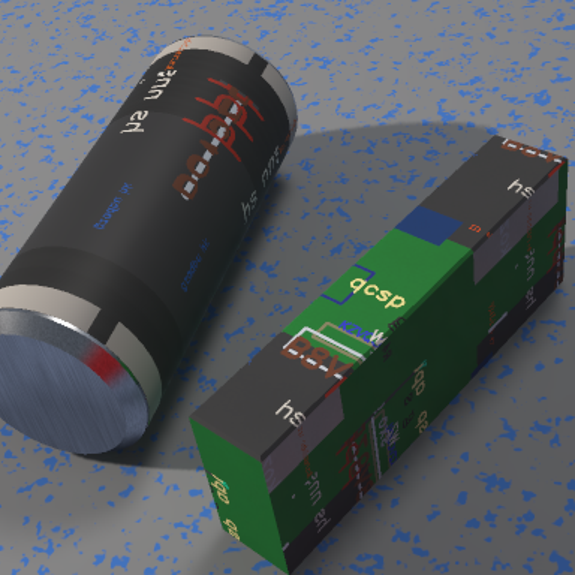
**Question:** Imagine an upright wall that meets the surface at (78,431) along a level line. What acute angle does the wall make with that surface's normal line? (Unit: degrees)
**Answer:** 90

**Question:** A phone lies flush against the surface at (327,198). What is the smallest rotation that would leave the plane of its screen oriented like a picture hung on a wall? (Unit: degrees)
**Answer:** 90

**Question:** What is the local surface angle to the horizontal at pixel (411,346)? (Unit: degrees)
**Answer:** 90

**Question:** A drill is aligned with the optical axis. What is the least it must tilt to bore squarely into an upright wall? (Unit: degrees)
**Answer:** 42

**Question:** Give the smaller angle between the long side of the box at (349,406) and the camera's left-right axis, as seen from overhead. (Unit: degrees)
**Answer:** 49

